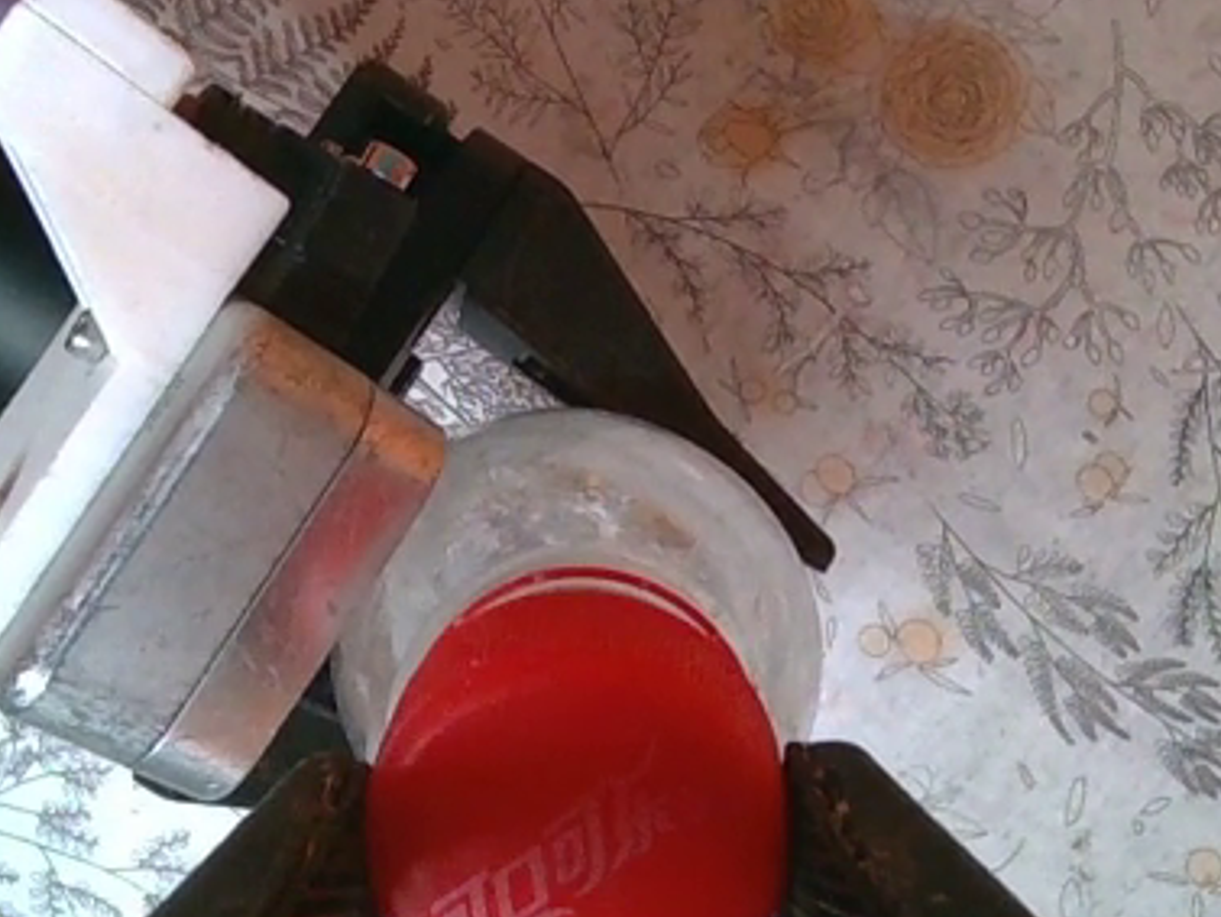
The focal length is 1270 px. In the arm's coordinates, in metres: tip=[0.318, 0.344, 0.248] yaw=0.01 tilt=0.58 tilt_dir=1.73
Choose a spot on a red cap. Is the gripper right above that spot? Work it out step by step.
Red cap: pixel (581, 782)
Going straight down, the gripper lands at: (578, 810)
Offset right in the image ≈ 0.001 m
Offset up in the image ≈ 0.004 m
Image right, in the arm's axes = (cos(yaw), sin(yaw)) = (cos(0.01), sin(0.01)) = (1.000, 0.010)
Image up, in the arm's axes = (-sin(yaw), cos(yaw)) = (-0.010, 1.000)
Move = offset right × image right + offset up × image up = 0.001 × (1.000, 0.010) + 0.004 × (-0.010, 1.000) = (0.001, 0.004) m
Goal = tip + move = (0.318, 0.344) + (0.001, 0.004) = (0.319, 0.348) m
Length of the move = √(0.001² + 0.004²) = 0.004 m
Lined up (within 0.02 m)? 0.004 < 0.02, so yes
